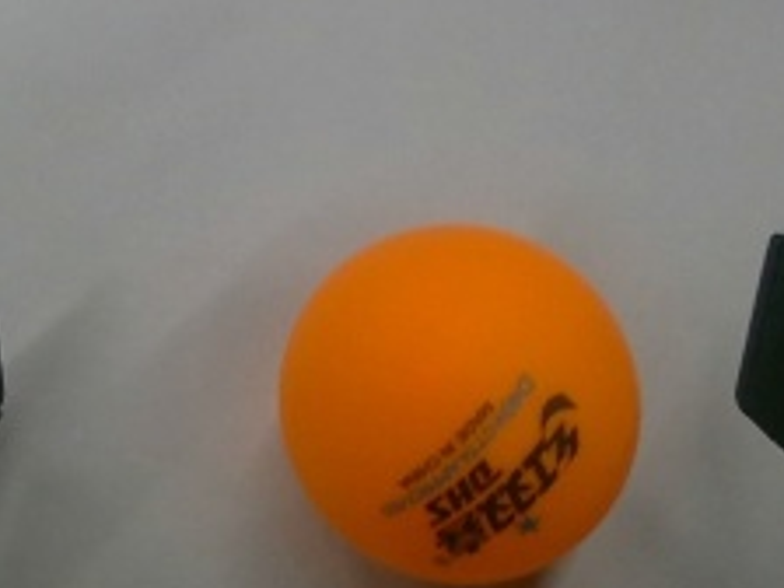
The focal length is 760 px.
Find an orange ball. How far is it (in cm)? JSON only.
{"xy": [460, 376], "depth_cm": 7.1}
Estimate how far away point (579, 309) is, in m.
0.075
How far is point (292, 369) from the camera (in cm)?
8.3
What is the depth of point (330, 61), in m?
0.137
